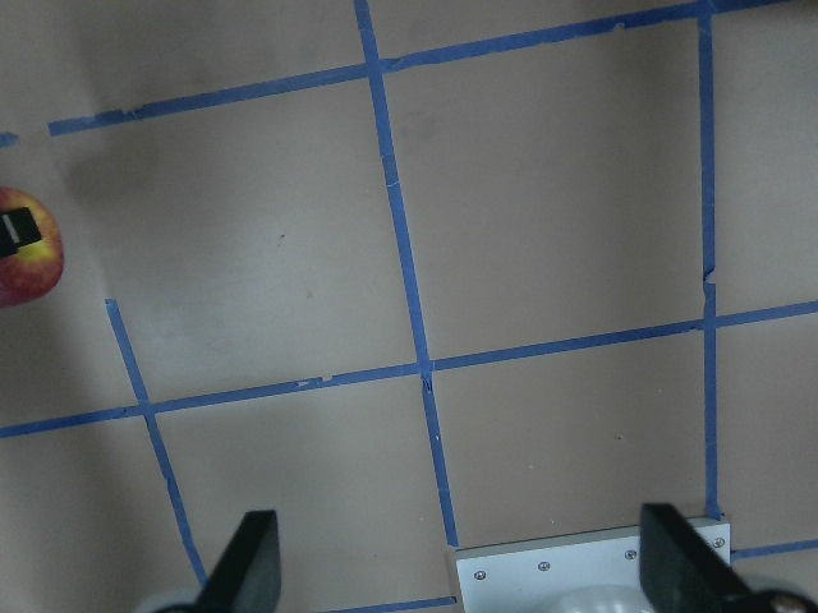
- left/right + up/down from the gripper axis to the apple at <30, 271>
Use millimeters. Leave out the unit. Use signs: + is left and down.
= 254, -56
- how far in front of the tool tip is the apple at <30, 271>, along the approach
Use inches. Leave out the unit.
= 8.7
